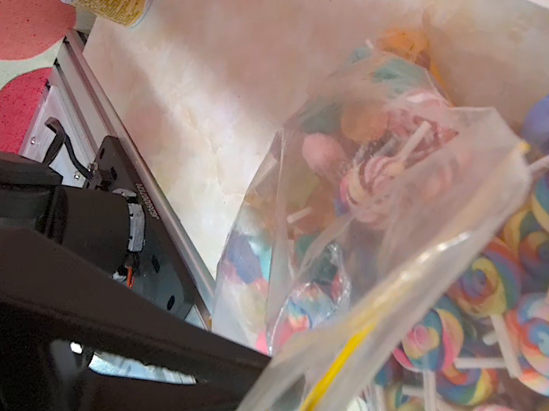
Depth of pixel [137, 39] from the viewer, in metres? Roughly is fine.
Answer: That's 0.46 metres.
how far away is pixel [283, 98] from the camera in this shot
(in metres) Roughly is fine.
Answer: About 0.31 metres from the camera.
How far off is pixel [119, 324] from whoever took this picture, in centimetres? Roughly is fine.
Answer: Roughly 12 centimetres from the viewpoint.
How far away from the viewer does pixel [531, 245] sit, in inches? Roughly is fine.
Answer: Somewhere near 6 inches.
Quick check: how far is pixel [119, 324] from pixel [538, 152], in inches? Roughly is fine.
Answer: ~5 inches
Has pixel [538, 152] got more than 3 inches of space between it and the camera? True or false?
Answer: true
